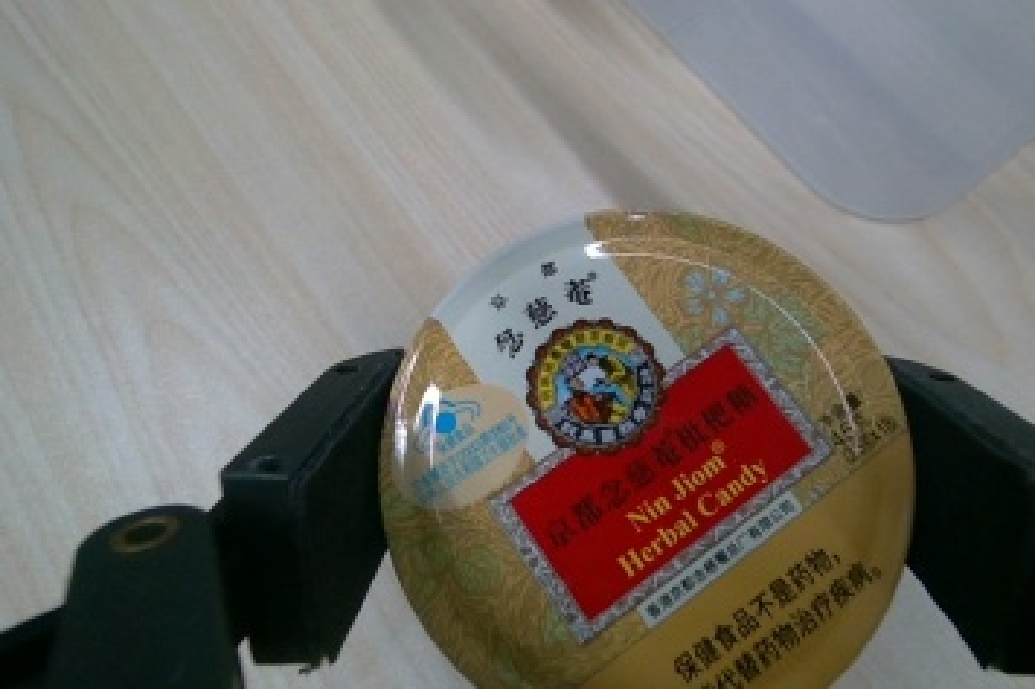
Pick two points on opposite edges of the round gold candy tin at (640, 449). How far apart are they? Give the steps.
Real size ≈ 5.9 cm
Edge pixels: (385, 449), (908, 449)
Size in the image = 908 − 385 = 523 px
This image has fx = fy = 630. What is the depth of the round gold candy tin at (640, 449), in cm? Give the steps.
Distance = focal length × real size ÷ size in the image = 630 × 5.9 ÷ 523 = 7.1 cm
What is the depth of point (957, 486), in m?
0.071
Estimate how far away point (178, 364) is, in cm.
15.9
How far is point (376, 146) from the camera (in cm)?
17.9
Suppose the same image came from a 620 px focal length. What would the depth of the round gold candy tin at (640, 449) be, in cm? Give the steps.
Distance = focal length × real size ÷ size in the image = 620 × 5.9 ÷ 523 = 7.0 cm
